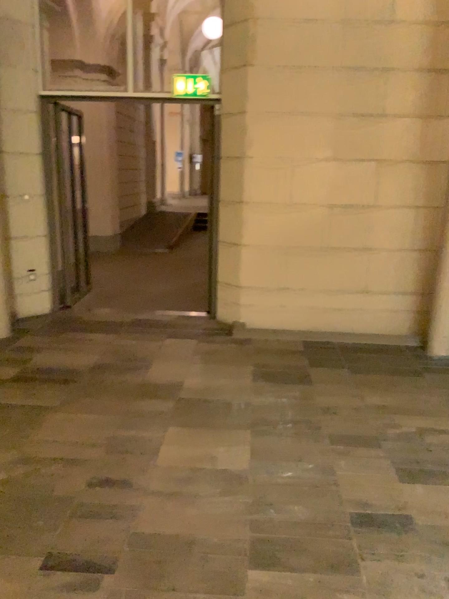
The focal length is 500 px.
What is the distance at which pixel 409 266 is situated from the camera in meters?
4.73

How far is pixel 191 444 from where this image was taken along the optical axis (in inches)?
111

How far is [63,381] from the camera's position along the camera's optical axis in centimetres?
362

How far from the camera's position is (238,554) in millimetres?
2021

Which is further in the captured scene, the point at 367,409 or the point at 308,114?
the point at 308,114

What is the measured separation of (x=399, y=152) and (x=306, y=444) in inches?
116

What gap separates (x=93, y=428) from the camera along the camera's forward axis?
2967 millimetres

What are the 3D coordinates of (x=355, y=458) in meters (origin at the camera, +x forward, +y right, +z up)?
(2.72, 0.71, -0.88)

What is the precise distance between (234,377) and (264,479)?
50.8 inches

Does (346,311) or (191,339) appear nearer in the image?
(191,339)

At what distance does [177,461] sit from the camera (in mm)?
2660

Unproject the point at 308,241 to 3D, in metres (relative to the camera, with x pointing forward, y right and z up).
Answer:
(4.75, 0.79, 0.54)

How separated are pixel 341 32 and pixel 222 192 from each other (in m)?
1.71

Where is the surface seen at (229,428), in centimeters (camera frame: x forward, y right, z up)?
(301, 2, -78)

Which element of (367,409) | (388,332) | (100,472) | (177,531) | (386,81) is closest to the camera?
(177,531)

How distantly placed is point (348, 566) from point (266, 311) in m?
3.09

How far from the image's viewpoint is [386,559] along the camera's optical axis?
202 centimetres

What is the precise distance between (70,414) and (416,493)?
204 cm

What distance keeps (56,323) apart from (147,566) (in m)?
3.38

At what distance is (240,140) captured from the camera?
15.1 ft

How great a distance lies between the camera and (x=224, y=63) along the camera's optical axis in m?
4.55

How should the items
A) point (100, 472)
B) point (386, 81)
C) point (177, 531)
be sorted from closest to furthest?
point (177, 531) → point (100, 472) → point (386, 81)

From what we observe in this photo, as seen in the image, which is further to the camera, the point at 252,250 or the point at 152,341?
the point at 252,250
